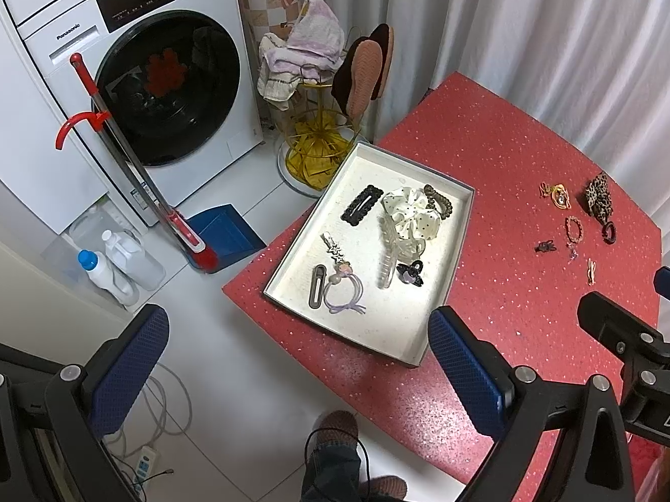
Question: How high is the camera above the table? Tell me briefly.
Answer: The camera is at 0.396 meters.

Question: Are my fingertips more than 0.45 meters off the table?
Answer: no

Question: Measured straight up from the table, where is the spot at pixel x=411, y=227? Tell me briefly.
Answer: It's 0.031 meters up.

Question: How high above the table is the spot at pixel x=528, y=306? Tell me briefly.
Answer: Its height is 0.000 meters.

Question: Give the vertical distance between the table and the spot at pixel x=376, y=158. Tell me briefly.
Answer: Its height is 0.015 meters.

